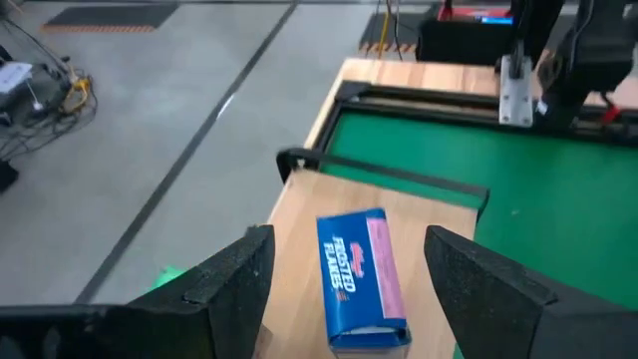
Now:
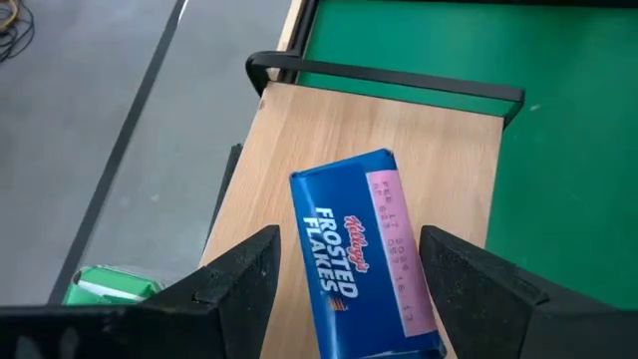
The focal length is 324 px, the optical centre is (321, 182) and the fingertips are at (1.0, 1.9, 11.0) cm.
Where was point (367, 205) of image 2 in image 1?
[366, 239]
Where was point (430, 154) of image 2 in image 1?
[418, 233]
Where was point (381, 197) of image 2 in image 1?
[375, 235]
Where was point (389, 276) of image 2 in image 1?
[376, 280]
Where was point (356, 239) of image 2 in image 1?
[357, 257]
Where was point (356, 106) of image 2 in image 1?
[364, 191]
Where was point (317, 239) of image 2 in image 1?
[331, 256]
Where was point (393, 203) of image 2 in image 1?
[382, 239]
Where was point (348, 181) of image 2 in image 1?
[355, 223]
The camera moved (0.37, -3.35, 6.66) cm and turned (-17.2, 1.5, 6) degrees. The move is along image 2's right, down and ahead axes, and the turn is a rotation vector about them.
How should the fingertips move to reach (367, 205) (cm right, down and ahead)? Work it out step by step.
Same point in image 1: (366, 239)
Lens distortion: small
Corrected for the turn = (366, 239) rotated by (17.2, -1.5, -6) degrees = (358, 137)
Disparity in y = 137 − 205 = -68 px
Pixels from centre = 137 − 182 = -45 px
Depth = (focal length × move down − pixels from centre × move ahead) ÷ disparity = (324 × (-3.35) − (-45) × 6.66) ÷ (-68) = (-1085.4 − (-299.7)) ÷ (-68) = -785.7 ÷ (-68) = 11.6 cm
Right of the camera = (x − centre x) × depth ÷ focal length = (367 − 321) × 11.6 ÷ 324 = 1.6 cm
Down from the camera = (y − centre y) × depth ÷ focal length = (205 − 182) × 11.6 ÷ 324 = 0.8 cm
From the fingertips = (right, down, depth) − fingertips = (1.6, 0.8, 11.6) − (1.0, 1.9, 11.0) = (0.6, -1.1, 0.6) cm
Would closing now pinch that exact spot? maybe
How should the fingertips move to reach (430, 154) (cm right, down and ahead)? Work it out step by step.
Same point in image 1: (418, 233)
Lens distortion: small
Corrected for the turn = (418, 233) rotated by (17.2, -1.5, -6) degrees = (409, 125)
Disparity in y = 125 − 154 = -29 px
Pixels from centre = 125 − 182 = -57 px
Depth = (focal length × move down − pixels from centre × move ahead) ÷ disparity = (324 × (-3.35) − (-57) × 6.66) ÷ (-29) = (-1085.4 − (-379.62)) ÷ (-29) = -705.78 ÷ (-29) = 24.3 cm
Right of the camera = (x − centre x) × depth ÷ focal length = (430 − 321) × 24.3 ÷ 324 = 8.2 cm
Down from the camera = (y − centre y) × depth ÷ focal length = (154 − 182) × 24.3 ÷ 324 = -2.1 cm
From the fingertips = (right, down, depth) − fingertips = (8.2, -2.1, 24.3) − (1.0, 1.9, 11.0) = (7.2, -4.0, 13.3) cm
Would closing now pinch that exact spot? no
